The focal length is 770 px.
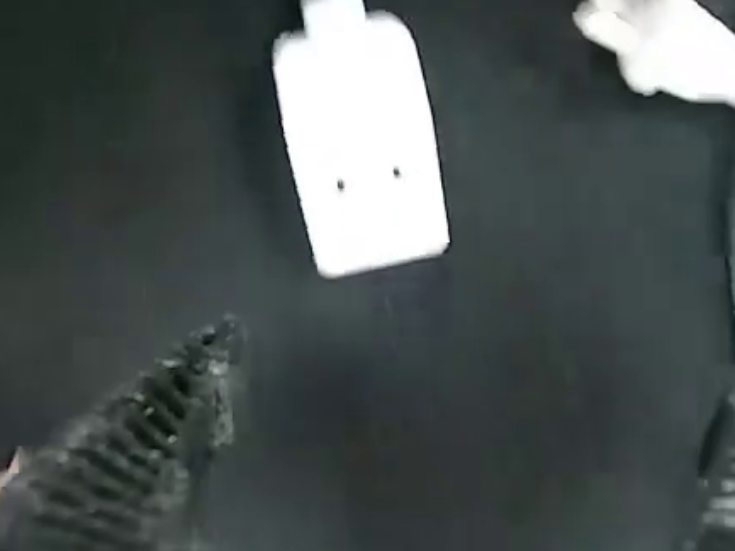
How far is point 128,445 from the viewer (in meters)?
0.096

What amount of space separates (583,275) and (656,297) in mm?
22

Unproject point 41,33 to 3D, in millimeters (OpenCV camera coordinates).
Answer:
(-71, -53, 161)

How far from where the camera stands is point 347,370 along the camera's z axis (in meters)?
0.208

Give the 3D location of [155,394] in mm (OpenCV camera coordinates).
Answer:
(-29, 16, 105)

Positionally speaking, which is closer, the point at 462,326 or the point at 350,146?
the point at 350,146

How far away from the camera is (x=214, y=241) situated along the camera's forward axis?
187mm

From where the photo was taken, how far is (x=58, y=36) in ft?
0.531

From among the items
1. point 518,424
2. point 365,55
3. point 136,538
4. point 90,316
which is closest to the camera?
point 136,538

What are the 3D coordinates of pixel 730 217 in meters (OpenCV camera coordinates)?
(0.093, -0.015, 0.206)

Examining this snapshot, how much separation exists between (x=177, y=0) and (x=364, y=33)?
0.144 feet

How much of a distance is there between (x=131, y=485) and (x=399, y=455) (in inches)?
5.48

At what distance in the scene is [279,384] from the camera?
207 mm

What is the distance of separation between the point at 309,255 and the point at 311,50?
0.058 meters

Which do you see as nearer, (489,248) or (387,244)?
(387,244)

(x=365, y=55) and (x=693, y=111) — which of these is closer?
(x=365, y=55)

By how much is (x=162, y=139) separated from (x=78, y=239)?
0.032m

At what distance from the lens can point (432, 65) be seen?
0.586ft

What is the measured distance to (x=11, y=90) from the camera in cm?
16.5

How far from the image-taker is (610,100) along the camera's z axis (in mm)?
190

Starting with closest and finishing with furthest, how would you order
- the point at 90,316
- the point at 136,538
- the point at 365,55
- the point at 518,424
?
the point at 136,538 < the point at 365,55 < the point at 90,316 < the point at 518,424

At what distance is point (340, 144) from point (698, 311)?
119mm

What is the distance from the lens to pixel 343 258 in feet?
0.538
